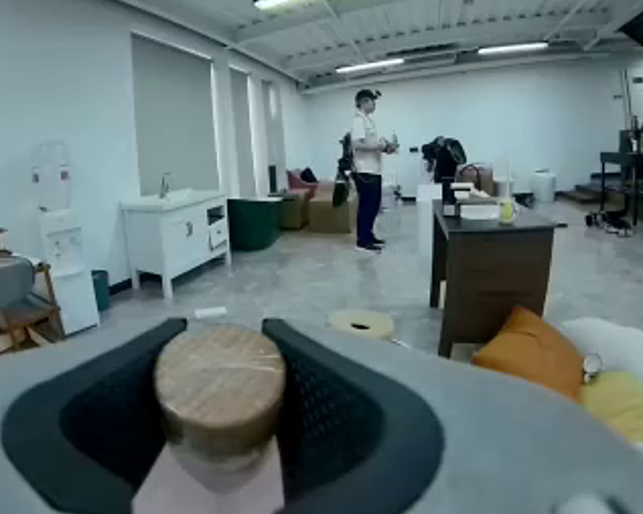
**How much further away from here is the surface at (414, 159) than the surface at (236, 194) (feet)?**
4.7 feet

**Which lies at a shorter distance from the camera: the surface at (414, 29) or the surface at (65, 7)?**
The surface at (65, 7)

**I want to know how far the surface at (236, 194) is from the surface at (165, 118). (in feet)**
4.8 feet

**For the surface at (222, 80) and the surface at (43, 108), whose distance to the camera is larger?**
The surface at (222, 80)

**Need depth of the surface at (165, 118) from the camera. (in feet)**
8.4 feet

**How far is the surface at (414, 29) from the surface at (222, 80) (feet)?**
9.7 feet

